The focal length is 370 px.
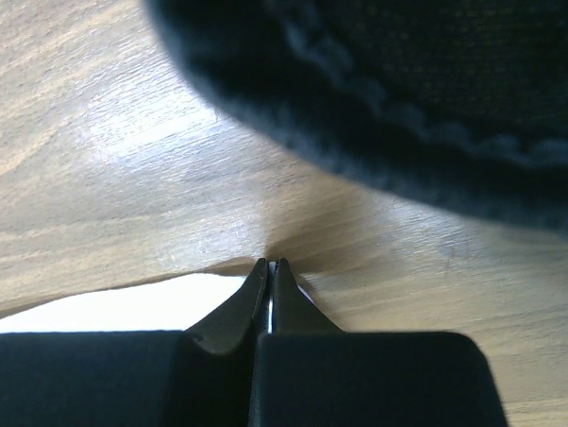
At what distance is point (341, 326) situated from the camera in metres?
0.161

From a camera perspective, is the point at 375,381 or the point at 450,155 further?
the point at 450,155

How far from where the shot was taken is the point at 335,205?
0.138 m

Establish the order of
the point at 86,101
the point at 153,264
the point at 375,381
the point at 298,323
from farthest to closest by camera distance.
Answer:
the point at 153,264
the point at 86,101
the point at 298,323
the point at 375,381

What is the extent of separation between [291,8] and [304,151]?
0.145 ft

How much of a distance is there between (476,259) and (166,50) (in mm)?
133

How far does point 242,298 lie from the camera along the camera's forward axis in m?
0.102

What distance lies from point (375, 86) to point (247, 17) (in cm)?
4.5

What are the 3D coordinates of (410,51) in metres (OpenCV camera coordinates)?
(0.038, -0.048, 0.110)

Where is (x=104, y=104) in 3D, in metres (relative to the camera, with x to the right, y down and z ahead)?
(-0.065, -0.039, 0.134)

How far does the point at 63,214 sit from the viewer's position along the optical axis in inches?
6.20

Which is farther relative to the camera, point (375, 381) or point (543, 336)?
point (543, 336)

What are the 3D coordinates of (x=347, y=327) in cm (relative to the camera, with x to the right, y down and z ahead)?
(2.8, 5.0, 16.0)

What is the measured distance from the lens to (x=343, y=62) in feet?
0.375

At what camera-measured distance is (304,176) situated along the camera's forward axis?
0.135m

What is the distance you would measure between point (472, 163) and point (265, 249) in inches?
3.19

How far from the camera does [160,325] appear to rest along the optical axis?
0.577 ft

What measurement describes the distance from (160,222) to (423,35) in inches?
4.55

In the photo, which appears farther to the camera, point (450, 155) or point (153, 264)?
point (153, 264)

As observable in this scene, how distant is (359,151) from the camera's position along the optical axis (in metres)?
0.123

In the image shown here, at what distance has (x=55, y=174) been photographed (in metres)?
0.150

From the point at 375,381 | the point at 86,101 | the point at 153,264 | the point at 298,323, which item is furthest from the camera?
the point at 153,264
